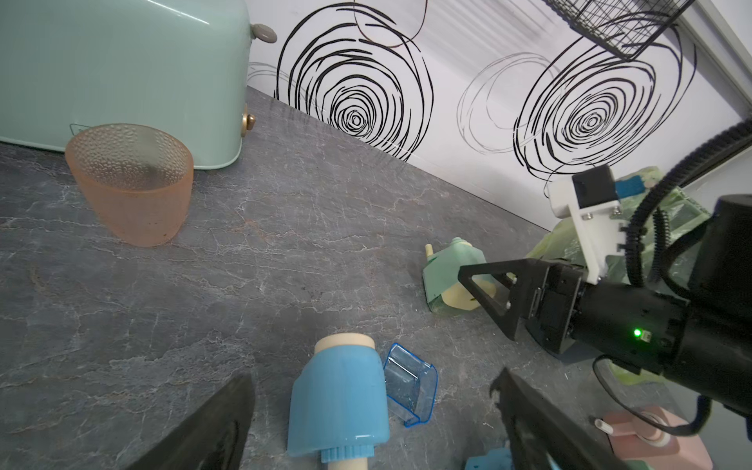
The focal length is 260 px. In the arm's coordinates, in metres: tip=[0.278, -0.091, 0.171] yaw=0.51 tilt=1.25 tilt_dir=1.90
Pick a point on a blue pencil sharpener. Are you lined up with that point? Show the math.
Blue pencil sharpener: at (338, 398)
Where the gripper would land if lowered vertically: (271, 443)
Offset right in the picture ≈ 0.021 m
Offset up in the picture ≈ 0.016 m
Picture right, in the arm's axes = (cos(yaw), sin(yaw)) = (cos(0.51), sin(0.51)) = (0.873, 0.488)
Picture up, in the arm's axes = (-sin(yaw), cos(yaw)) = (-0.488, 0.873)
Move = offset right × picture right + offset up × picture up = 0.021 × (0.873, 0.488) + 0.016 × (-0.488, 0.873) = (0.011, 0.024) m
Goal = tip + move = (0.278, -0.091) + (0.011, 0.024) = (0.289, -0.067) m
Distance to move = √(0.011² + 0.024²) = 0.026 m
Lined up (within 0.02 m)? 0.026 ≥ 0.02, so no
